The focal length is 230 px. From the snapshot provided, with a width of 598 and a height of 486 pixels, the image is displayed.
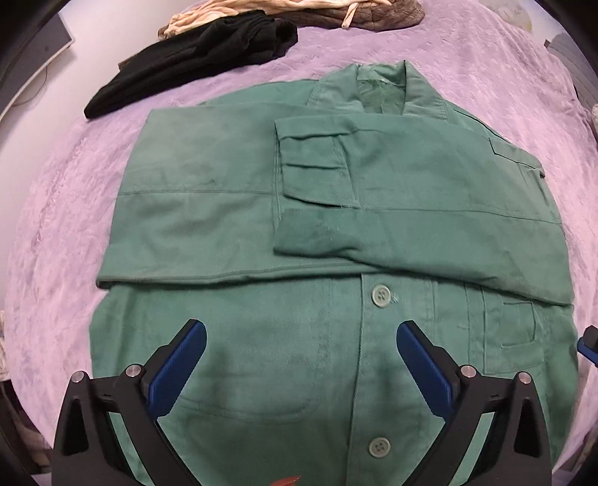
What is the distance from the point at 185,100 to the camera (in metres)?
0.245

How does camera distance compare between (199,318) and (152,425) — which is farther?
(199,318)

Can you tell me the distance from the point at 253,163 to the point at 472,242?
0.614 feet

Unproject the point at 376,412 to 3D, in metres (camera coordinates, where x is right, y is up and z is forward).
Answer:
(0.048, -0.100, 0.118)

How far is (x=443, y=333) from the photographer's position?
0.133 metres

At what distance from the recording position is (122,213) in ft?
0.551

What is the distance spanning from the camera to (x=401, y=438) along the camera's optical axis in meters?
0.108

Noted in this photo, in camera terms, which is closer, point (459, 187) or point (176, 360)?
point (176, 360)

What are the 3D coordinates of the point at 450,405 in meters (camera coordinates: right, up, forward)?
(0.049, -0.049, 0.052)

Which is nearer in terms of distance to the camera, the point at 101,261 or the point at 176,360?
the point at 176,360

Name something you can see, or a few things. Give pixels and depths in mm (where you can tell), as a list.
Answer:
- green jacket [318,239]: 149 mm
- black garment [186,60]

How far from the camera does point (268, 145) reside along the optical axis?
188mm

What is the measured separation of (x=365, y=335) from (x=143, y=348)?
0.522 feet

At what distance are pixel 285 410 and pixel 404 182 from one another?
0.617 ft

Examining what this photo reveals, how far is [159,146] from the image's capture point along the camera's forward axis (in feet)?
0.598

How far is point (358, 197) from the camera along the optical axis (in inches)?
6.53

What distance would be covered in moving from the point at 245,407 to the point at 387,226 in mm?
154

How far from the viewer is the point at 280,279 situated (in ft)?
0.502
